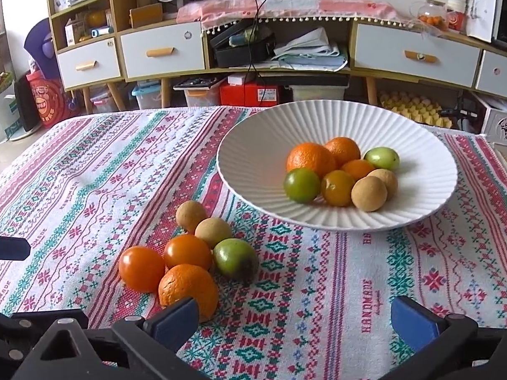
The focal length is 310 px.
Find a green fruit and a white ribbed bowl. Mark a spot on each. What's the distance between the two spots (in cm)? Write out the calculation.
Green fruit: pixel (235, 258), depth ≈ 20.1 cm
White ribbed bowl: pixel (251, 139), depth ≈ 29.5 cm
Offset across the image ≈ 10.7 cm
Depth offset = 29.5 − 20.1 = 9.4 cm
Total distance = √(offset across the image² + depth offset²) = √(10.7² + 9.4²) = 14.2 cm
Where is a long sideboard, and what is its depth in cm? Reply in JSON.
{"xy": [413, 53], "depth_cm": 92.5}
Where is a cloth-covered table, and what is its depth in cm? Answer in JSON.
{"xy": [464, 277], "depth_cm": 20.0}
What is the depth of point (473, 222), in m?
0.249
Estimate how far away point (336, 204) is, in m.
0.236
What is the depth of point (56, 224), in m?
0.251
